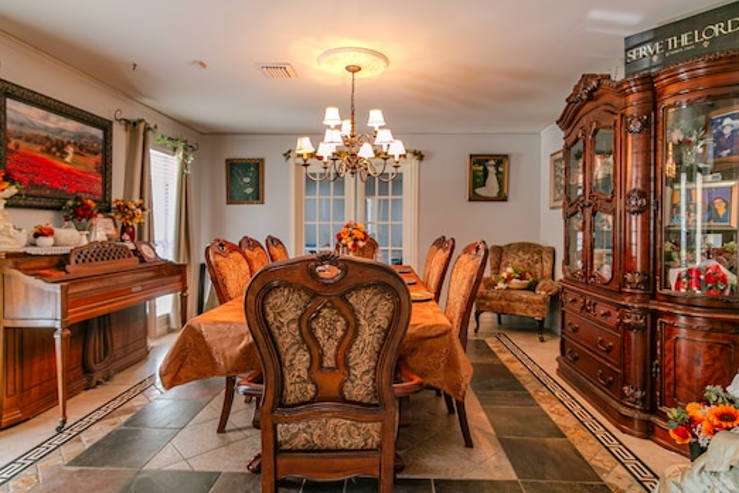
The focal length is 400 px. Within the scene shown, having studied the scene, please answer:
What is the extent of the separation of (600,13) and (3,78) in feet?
12.2

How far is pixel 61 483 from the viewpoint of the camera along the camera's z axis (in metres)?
1.88

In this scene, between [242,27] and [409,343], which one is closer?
[409,343]

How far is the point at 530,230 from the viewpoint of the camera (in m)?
5.35

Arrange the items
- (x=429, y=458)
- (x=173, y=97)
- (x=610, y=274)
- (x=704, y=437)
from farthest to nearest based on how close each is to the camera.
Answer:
(x=173, y=97) > (x=610, y=274) > (x=429, y=458) > (x=704, y=437)

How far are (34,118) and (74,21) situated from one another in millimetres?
838

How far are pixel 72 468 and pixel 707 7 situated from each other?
414 cm

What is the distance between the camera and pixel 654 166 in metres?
2.31

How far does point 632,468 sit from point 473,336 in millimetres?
2479

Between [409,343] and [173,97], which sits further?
[173,97]

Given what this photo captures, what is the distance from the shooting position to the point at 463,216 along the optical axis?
5.38 m

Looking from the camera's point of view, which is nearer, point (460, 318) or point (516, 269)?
point (460, 318)

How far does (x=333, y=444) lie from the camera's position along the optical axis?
1432mm

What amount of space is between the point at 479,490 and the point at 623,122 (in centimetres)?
222

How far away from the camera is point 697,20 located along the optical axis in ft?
7.05

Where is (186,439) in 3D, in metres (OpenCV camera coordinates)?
(-1.03, 1.09, 2.30)

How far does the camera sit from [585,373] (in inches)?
113

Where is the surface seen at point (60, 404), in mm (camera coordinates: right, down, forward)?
(-1884, 958, 2486)

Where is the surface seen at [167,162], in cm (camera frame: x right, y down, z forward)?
(-233, -98, 463)

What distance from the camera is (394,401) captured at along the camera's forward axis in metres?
1.41

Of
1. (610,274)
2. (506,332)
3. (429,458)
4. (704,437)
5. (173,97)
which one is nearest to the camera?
(704,437)

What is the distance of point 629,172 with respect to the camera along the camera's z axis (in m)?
2.38

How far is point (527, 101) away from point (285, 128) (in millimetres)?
2882
